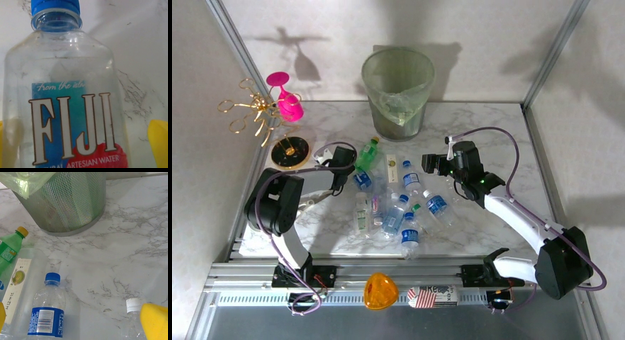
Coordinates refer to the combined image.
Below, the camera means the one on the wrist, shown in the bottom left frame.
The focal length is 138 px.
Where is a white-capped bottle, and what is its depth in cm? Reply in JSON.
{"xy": [132, 306], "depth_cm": 21.4}
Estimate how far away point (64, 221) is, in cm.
31.2
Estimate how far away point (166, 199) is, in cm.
33.9
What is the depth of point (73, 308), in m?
0.268
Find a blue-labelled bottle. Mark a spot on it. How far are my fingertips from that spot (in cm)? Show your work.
Where the fingertips would meet: pixel (72, 310), depth ≈ 9.3 cm
Blue-labelled bottle: pixel (47, 312), depth ≈ 22.2 cm
Forward = object depth - fingertip depth = 22.2 - 9.3 = 12.9 cm
Right of the fingertips ≈ -3.9 cm
Down from the fingertips ≈ 5.4 cm
Straight-line distance = √(forward² + right² + down²) = √(12.9² + (-3.9)² + 5.4²) = 14.5 cm
